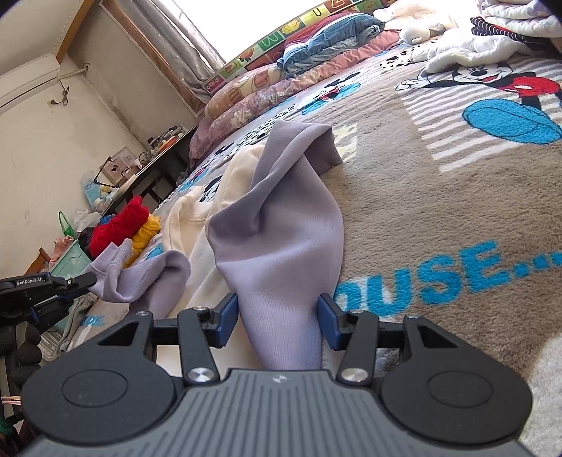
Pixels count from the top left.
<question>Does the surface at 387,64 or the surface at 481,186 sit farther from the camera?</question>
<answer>Farther: the surface at 387,64</answer>
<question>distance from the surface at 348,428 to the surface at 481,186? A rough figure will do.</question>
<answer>About 175 mm.</answer>
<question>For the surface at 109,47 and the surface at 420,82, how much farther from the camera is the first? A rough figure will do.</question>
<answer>The surface at 109,47 sits 1171 mm further back.</answer>
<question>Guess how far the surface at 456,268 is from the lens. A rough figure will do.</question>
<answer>I'd estimate 117 mm.</answer>
